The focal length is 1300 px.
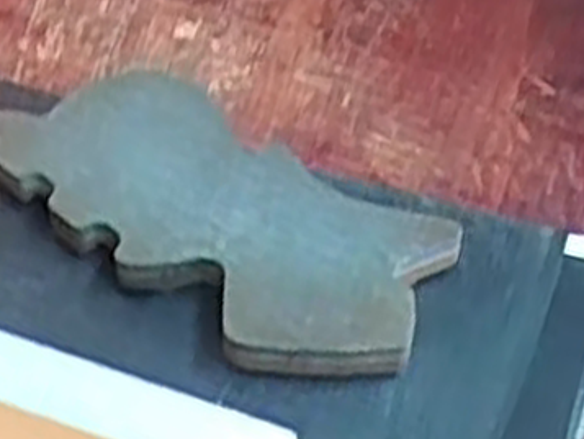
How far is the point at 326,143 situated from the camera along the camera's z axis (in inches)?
27.14

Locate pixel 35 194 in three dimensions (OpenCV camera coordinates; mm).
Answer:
(-124, -12, 625)

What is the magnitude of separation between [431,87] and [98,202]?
0.689 ft

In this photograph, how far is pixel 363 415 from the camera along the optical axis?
1.858 feet

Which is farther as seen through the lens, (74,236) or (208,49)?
(208,49)

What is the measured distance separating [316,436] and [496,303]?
4.71 inches

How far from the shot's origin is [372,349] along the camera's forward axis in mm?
559

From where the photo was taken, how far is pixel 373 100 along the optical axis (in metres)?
0.71

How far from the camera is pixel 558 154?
2.260ft

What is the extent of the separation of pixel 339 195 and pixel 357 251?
0.112 ft

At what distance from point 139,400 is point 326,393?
0.300ft

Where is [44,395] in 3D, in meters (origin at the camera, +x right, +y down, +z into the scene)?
(-0.100, 0.071, 0.522)

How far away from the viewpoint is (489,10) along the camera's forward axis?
0.77 metres

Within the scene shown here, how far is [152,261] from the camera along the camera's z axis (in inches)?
22.84

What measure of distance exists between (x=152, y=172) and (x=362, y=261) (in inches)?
4.34

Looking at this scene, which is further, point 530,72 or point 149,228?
point 530,72

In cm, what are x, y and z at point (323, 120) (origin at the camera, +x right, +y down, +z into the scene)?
(1.6, -5.3, 69.8)

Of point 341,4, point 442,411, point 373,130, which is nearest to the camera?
point 442,411

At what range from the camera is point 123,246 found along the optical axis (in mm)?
595

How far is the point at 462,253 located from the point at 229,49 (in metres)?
0.19

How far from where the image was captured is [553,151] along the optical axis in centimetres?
69.1

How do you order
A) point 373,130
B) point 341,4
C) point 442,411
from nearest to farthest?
point 442,411
point 373,130
point 341,4

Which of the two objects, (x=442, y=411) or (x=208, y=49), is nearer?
(x=442, y=411)
